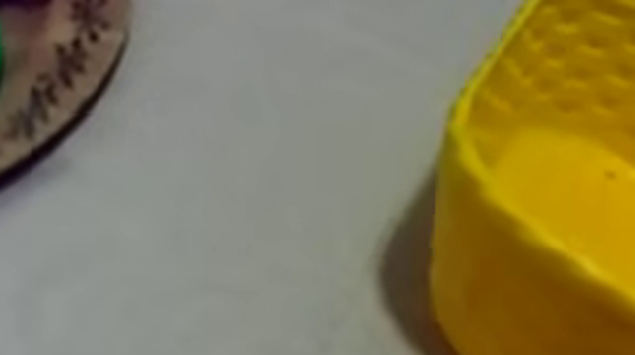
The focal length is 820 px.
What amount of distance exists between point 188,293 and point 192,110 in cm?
11.3

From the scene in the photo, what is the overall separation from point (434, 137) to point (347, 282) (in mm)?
114

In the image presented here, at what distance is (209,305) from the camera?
0.347 meters

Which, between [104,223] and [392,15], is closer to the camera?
[104,223]

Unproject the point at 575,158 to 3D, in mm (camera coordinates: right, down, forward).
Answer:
(142, -11, 438)

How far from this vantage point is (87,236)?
0.361 metres

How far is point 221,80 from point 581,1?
7.68 inches

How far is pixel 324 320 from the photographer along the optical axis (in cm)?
35.1

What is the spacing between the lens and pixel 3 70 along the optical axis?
40.1cm

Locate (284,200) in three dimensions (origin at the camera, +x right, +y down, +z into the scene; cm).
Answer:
(-1.6, 1.1, 39.4)

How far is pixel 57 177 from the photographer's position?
0.380 m

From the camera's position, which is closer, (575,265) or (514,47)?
(575,265)

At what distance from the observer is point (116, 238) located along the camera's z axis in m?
0.362

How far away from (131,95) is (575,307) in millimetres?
258

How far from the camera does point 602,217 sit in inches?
16.42

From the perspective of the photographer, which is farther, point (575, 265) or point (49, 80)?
point (49, 80)

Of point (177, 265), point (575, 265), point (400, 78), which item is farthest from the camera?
point (400, 78)

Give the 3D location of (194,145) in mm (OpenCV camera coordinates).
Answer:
(-62, -16, 408)

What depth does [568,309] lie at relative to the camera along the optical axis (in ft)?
0.885

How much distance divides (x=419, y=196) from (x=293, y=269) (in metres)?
0.083

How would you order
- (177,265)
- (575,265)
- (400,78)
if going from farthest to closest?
(400,78), (177,265), (575,265)

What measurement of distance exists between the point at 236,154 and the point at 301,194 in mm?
40

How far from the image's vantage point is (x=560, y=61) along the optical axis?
42.2 cm
